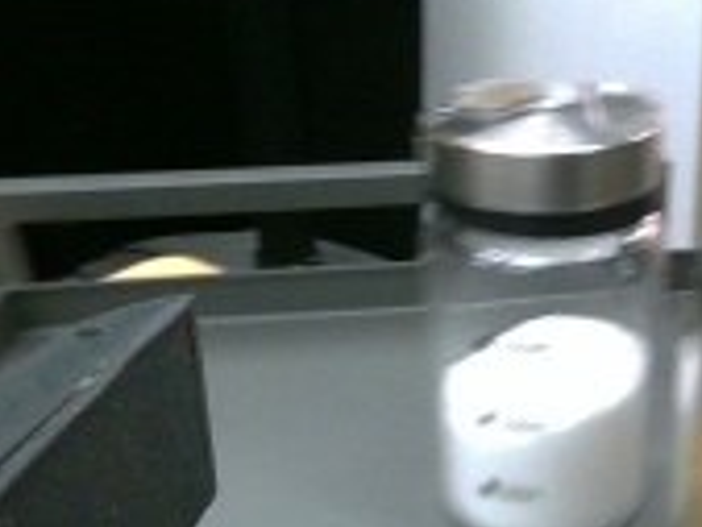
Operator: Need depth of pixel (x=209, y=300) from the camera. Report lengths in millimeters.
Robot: I'd estimate 516 mm.
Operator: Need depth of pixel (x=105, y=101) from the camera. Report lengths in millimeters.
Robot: I'd estimate 1345 mm.
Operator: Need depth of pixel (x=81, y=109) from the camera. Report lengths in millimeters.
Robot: I'd estimate 1323 mm.
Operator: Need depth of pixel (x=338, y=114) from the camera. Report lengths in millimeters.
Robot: I'd estimate 1537 mm.
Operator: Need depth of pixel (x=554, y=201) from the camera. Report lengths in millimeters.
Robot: I'd estimate 263 mm.
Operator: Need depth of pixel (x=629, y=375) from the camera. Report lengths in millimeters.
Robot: I'd estimate 302 mm.
